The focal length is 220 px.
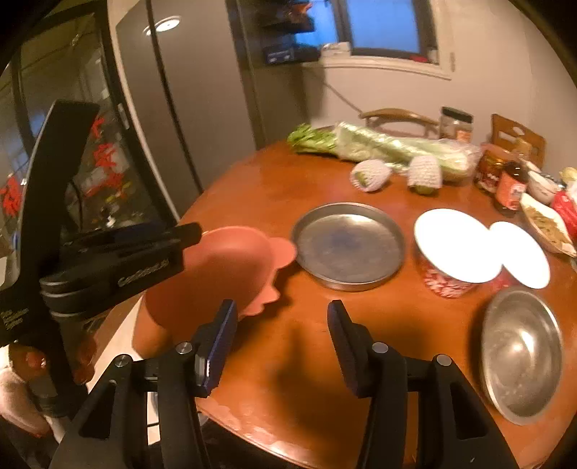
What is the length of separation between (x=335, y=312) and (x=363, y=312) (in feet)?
0.388

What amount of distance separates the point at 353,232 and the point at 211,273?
0.186 metres

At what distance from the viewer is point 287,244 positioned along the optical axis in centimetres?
24.3

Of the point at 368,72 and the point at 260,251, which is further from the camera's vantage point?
the point at 368,72

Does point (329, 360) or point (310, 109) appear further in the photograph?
point (310, 109)

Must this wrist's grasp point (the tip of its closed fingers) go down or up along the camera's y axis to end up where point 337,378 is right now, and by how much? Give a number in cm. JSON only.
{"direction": "down", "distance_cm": 7.5}

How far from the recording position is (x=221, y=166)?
3.468 ft

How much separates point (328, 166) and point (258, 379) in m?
0.403

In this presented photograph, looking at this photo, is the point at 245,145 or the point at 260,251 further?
the point at 245,145

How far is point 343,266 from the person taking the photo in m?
0.245

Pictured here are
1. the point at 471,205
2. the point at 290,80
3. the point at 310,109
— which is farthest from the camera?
the point at 310,109

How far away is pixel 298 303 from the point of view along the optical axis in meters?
0.222

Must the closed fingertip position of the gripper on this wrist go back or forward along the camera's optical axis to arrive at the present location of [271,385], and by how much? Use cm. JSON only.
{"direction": "forward", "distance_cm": 3.6}

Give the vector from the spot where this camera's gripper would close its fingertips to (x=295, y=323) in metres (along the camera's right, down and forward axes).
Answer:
(0.010, 0.038, 0.077)

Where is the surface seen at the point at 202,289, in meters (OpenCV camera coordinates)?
(-0.093, 0.048, 0.237)

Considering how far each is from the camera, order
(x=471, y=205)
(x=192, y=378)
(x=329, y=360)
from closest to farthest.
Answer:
(x=192, y=378) → (x=329, y=360) → (x=471, y=205)

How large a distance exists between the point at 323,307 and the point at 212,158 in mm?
1054

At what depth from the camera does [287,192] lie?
380 mm

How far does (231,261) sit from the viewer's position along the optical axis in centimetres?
26.1

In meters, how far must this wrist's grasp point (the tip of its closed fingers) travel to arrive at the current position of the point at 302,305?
0.095

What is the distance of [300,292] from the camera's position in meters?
0.232

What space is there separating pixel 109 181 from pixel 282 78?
1298 millimetres

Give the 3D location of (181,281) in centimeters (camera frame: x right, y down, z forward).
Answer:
(-12.2, 4.1, 24.4)

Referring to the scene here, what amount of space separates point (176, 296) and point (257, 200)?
0.708 ft

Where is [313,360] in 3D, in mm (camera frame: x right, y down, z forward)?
(25, 100, 177)

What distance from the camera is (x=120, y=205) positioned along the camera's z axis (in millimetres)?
1288

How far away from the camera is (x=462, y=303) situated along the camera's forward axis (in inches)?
7.12
